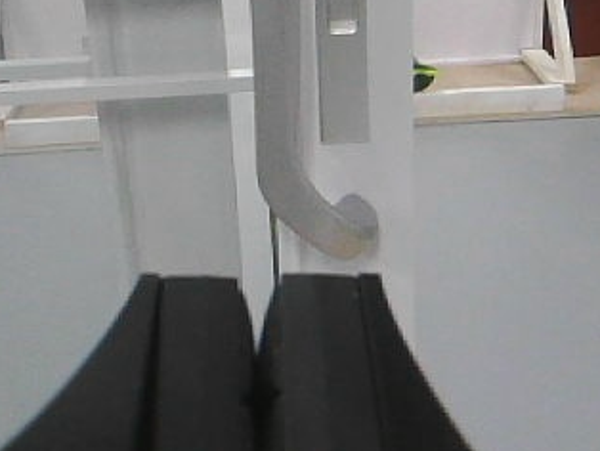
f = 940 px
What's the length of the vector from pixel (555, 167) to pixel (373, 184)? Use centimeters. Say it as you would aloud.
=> two hundred three centimetres
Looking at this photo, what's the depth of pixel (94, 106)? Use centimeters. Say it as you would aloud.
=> fifty-one centimetres
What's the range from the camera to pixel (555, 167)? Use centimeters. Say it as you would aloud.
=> two hundred forty-six centimetres
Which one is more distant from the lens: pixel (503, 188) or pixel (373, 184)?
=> pixel (503, 188)
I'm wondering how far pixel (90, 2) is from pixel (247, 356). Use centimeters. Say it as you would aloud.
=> forty-three centimetres
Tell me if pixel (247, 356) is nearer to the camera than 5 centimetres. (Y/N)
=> N
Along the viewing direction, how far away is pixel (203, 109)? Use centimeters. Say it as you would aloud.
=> fifty-one centimetres
